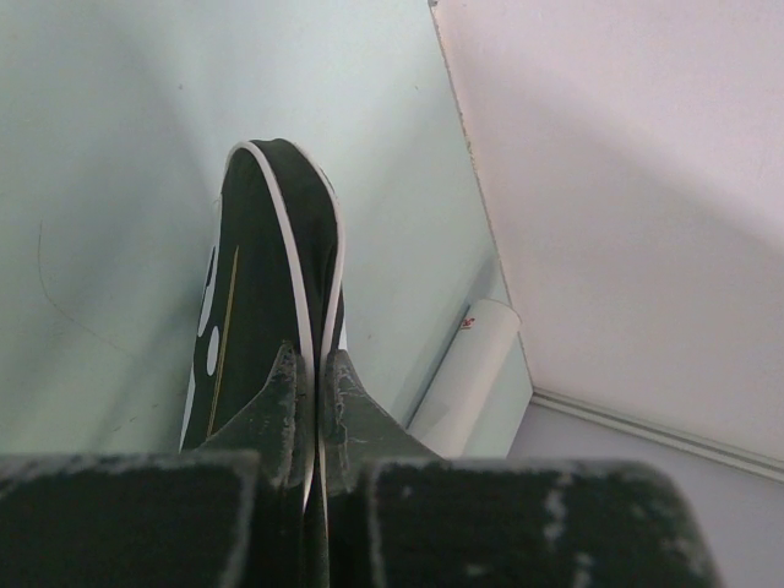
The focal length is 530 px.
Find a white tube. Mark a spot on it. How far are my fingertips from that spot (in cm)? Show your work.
Where the fingertips would meet: at (318, 358), depth ≈ 14.9 cm
White tube: at (484, 339), depth ≈ 61.9 cm
Forward = object depth − fingertip depth = 61.9 − 14.9 = 47.0 cm
Right of the fingertips ≈ 18.8 cm
Down from the fingertips ≈ 3.5 cm
Straight-line distance = √(forward² + right² + down²) = √(47.0² + 18.8² + 3.5²) = 50.7 cm
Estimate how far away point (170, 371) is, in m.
0.33
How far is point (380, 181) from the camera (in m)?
0.47
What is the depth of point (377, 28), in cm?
42.1
